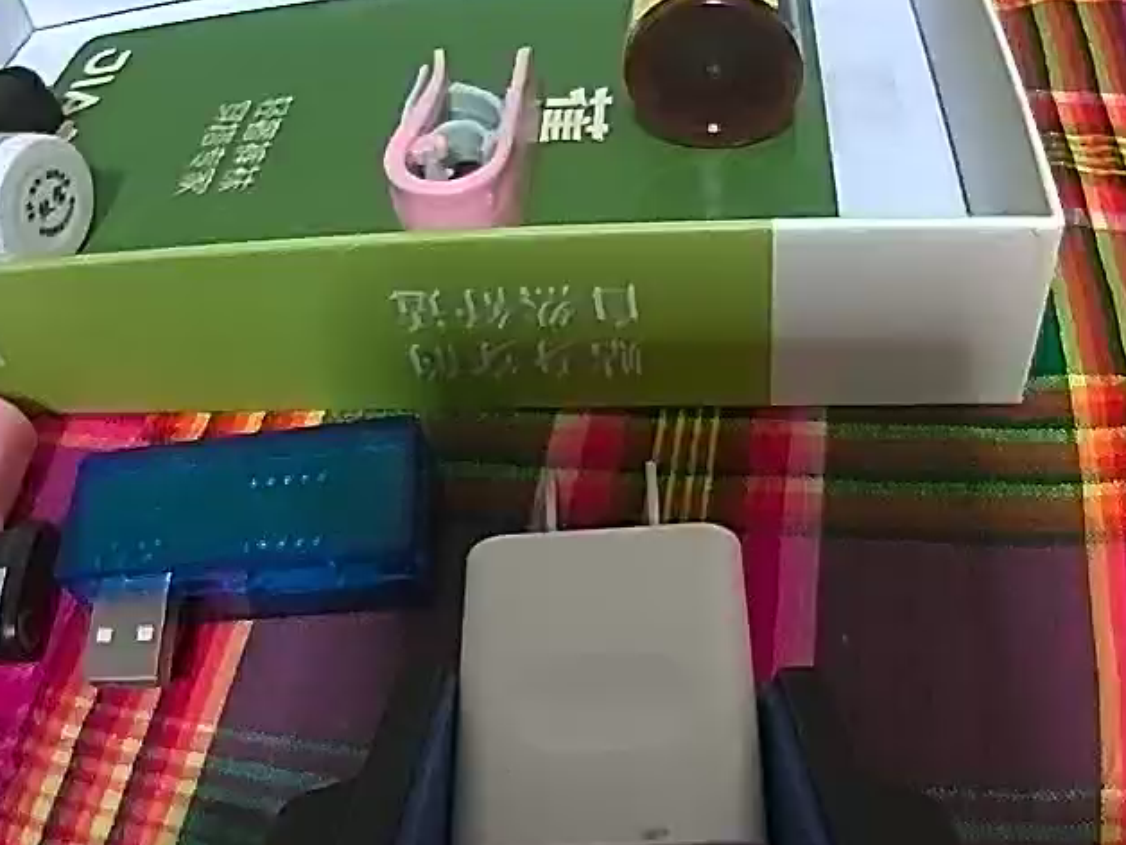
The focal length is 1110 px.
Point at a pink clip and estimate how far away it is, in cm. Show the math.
Location: (461, 128)
Edge pixels: (391, 139), (531, 139)
Span in the image = 531 - 391 = 140 px
Real span ≈ 2.4 cm
Depth = focal length · real span / span in the image = 1110 · 2.4 / 140 = 19.0 cm
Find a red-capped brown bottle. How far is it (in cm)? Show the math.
Location: (710, 24)
Edge pixels: (630, 15), (795, 15)
Span in the image = 795 - 630 = 165 px
Real span ≈ 2.8 cm
Depth = focal length · real span / span in the image = 1110 · 2.8 / 165 = 18.8 cm
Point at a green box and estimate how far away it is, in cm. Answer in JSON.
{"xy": [909, 291], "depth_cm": 13.6}
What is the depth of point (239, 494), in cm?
14.2
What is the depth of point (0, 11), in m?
0.255
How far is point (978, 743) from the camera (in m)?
0.123
